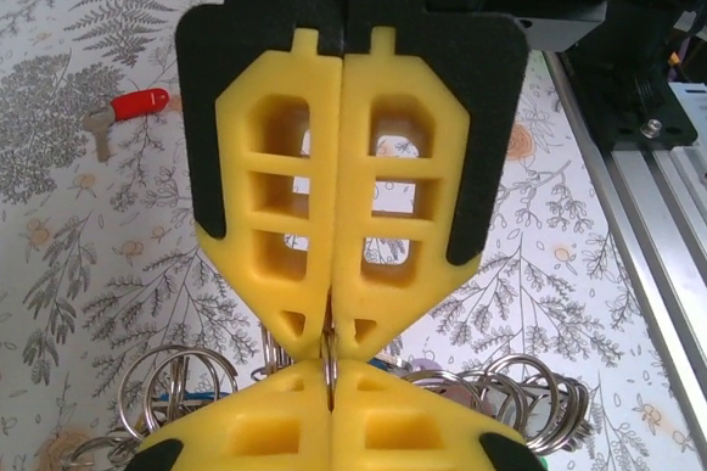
- Should an alarm that triggers when the keys near (125, 110) is right of the gripper in the camera view stay silent?
= yes
- Which side of the photo, bottom or top, should a crop start from so that the keys near (125, 110) disappears before the aluminium rail near (652, 197)?
= top
- From the camera's view, to which side is the gripper displaced from the keys near (125, 110), right or left?
= right
- If a marble started at the aluminium rail near (652, 197) and rolled straight toward the right edge of the photo, would it cross the photo's centre line?
= no
- In a right-to-left scan of the image, is the aluminium rail near (652, 197) met before or after the midpoint?
= before
